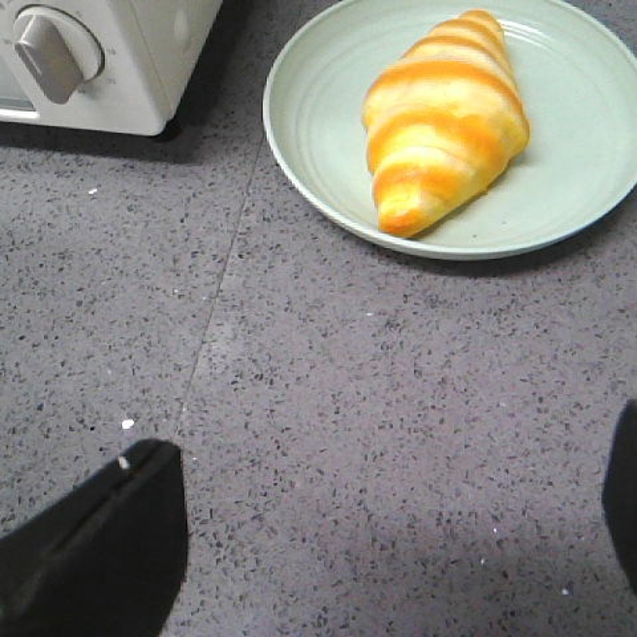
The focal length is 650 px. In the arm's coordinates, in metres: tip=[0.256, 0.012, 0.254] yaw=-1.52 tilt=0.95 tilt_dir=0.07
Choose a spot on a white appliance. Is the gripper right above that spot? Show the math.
White appliance: pixel (100, 65)
Going straight down, the gripper lands at: (404, 614)
Gap right in the image ≈ -0.124 m
Gap up in the image ≈ 0.206 m
Image right, in the arm's axes = (cos(yaw), sin(yaw)) = (cos(-1.52), sin(-1.52)) = (0.051, -0.999)
Image up, in the arm's axes = (-sin(yaw), cos(yaw)) = (0.999, 0.051)
Move = gap right × image right + gap up × image up = -0.124 × (0.051, -0.999) + 0.206 × (0.999, 0.051) = (0.199, 0.134) m
Goal = tip + move = (0.256, 0.012) + (0.199, 0.134) = (0.455, 0.146) m
Distance to move = √(0.199² + 0.134²) = 0.240 m
Lined up (within 0.02 m)? 0.240 ≥ 0.02, so no
